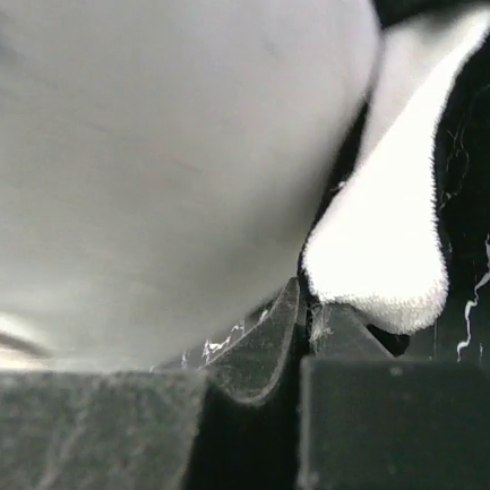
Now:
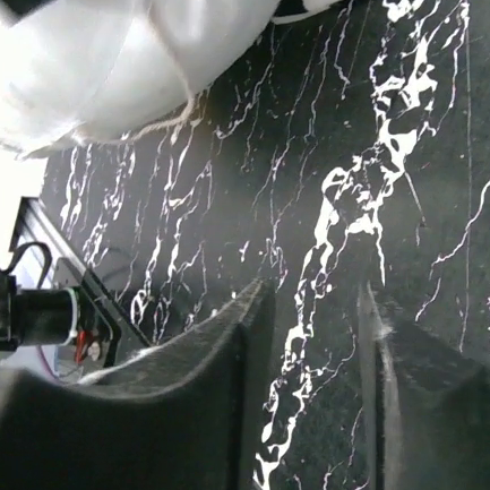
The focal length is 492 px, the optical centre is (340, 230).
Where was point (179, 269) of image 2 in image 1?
hidden
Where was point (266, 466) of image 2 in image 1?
out of view
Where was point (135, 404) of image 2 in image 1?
on the gripper
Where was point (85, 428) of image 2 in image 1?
on the gripper
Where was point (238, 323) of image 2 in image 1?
on the gripper
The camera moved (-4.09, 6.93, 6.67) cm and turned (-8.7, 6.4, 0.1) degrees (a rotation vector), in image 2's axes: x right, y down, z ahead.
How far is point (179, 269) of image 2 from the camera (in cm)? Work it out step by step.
Match in image 1: hidden, so can't triangulate
Estimated depth: about 42.5 cm
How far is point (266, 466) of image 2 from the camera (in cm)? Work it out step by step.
Match in image 1: out of view, so can't triangulate
Estimated depth: about 32.2 cm
